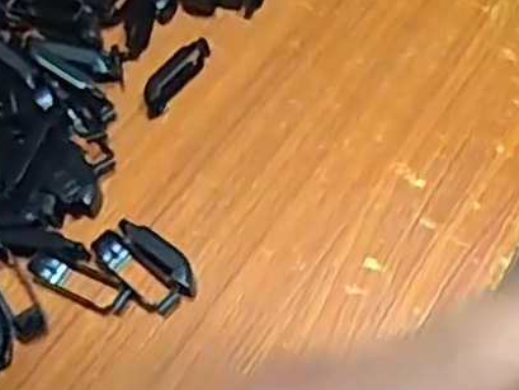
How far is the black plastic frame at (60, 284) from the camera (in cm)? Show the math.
Edges: (30, 258), (127, 305)
Actual size ≈ 5.7 cm
Size in pixels = √((127 - 30)² + (305 - 258)²) = 108 px
Focal length ≈ 740 px
Distance from the camera = focal length × actual size / size in pixels = 740 × 5.7 / 108 = 39.1 cm
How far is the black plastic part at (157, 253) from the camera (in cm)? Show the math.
Edges: (118, 223), (197, 289)
Actual size ≈ 5.4 cm
Size in pixels = √((197 - 118)² + (289 - 223)²) = 103 px
Distance from the camera = focal length × actual size / size in pixels = 740 × 5.4 / 103 = 38.8 cm
